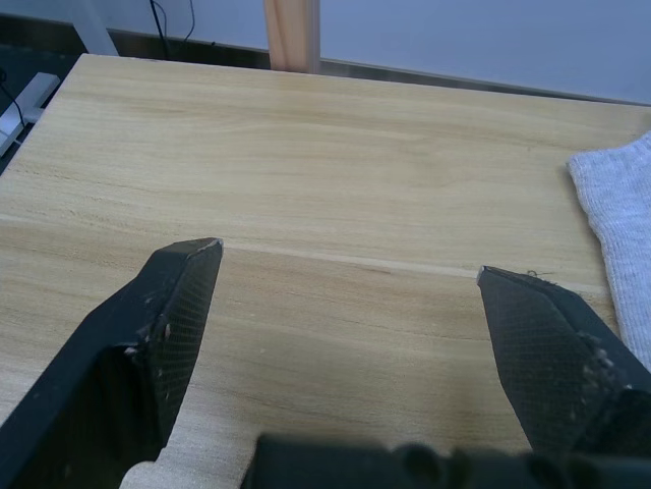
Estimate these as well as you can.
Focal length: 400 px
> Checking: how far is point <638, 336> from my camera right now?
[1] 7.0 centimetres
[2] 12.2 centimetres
2
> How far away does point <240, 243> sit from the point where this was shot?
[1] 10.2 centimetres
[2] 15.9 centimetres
2
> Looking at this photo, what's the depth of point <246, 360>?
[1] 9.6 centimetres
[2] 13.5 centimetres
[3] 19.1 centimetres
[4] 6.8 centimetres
2
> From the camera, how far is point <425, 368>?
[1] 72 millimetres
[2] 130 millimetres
2
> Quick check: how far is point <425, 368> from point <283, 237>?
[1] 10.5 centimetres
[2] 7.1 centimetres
2
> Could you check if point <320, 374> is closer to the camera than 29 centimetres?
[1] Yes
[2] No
1
